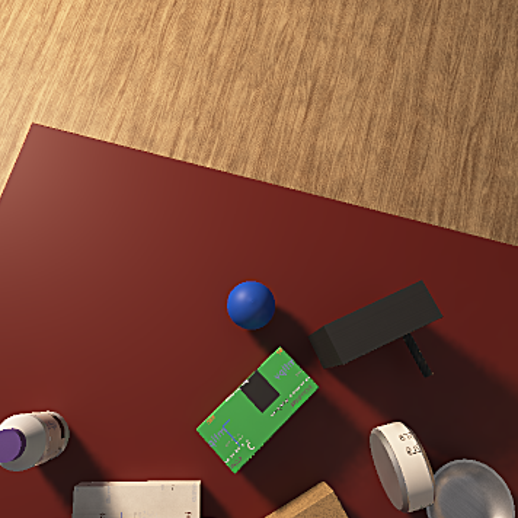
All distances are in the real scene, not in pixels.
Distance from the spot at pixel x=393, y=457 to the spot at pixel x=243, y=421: 15.4 centimeters
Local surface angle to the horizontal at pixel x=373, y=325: 0 deg
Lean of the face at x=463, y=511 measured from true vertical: 90 deg
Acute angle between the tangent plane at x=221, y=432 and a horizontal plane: 0 deg
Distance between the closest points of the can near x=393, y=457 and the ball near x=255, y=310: 16.1 centimeters
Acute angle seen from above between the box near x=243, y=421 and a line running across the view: 44 deg
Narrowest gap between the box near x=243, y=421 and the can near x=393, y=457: 7.3 centimeters
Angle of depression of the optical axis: 75 deg
